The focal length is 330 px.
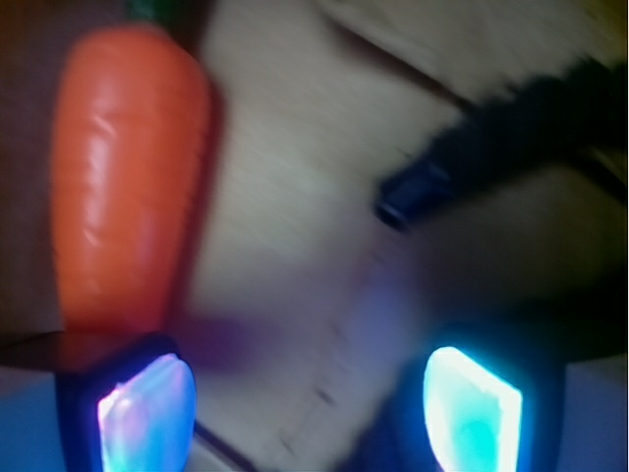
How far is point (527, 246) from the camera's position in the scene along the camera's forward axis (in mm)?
76

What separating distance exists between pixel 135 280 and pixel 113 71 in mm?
41

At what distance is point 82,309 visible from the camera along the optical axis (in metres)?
0.06

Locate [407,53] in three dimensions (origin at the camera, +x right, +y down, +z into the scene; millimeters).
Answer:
(24, -41, 69)

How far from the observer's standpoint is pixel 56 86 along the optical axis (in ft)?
0.24

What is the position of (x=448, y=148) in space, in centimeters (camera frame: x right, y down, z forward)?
(3.0, -1.8, 6.4)

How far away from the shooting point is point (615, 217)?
0.07m

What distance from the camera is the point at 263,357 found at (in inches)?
3.23

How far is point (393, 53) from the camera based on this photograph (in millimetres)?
69

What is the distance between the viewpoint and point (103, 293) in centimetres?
6.4

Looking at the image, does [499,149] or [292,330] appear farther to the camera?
[292,330]

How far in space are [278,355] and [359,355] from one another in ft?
0.07

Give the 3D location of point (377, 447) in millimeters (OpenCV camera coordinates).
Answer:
(20, 53, 81)

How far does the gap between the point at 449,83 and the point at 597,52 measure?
0.04 m

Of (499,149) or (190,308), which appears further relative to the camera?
(190,308)

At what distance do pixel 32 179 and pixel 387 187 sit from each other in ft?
0.29

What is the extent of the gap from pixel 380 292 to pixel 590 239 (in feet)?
0.18

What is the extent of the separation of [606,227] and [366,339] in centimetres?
6.7

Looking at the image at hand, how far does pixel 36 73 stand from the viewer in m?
0.07

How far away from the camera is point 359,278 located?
0.261 feet
